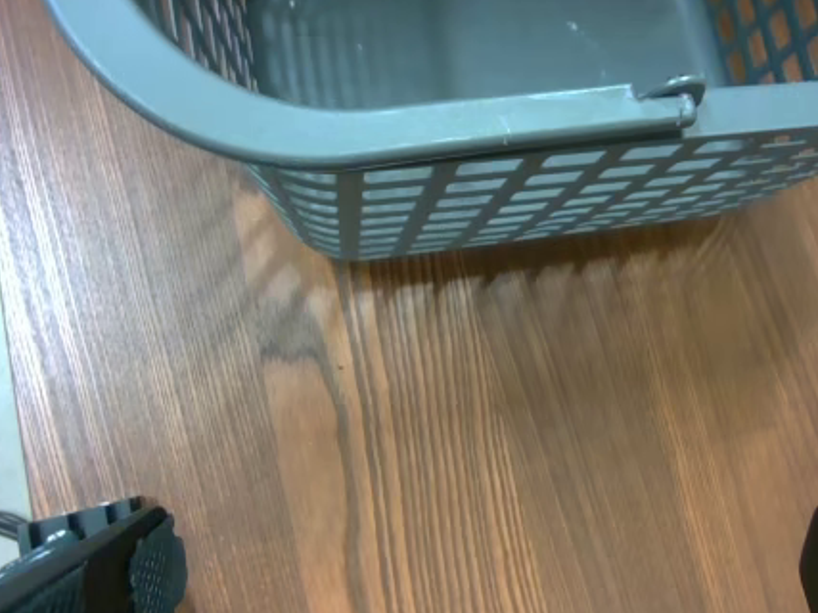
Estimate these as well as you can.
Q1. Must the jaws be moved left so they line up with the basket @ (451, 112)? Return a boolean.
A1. true

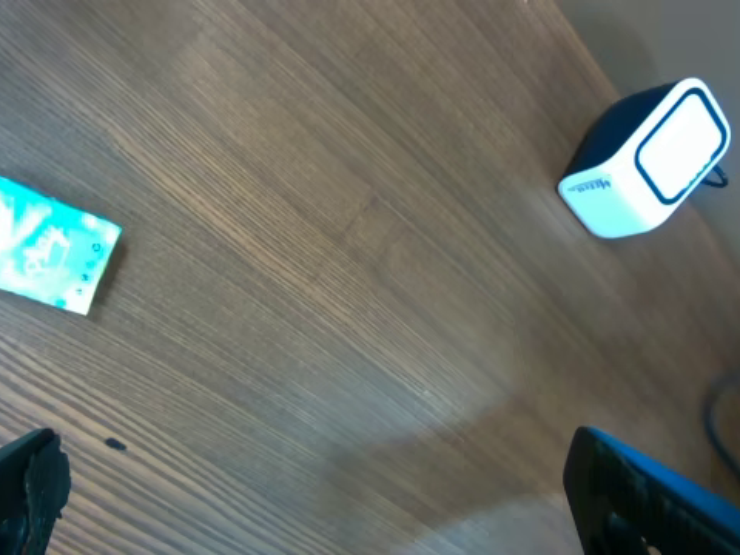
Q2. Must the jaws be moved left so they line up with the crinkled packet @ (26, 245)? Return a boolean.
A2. true

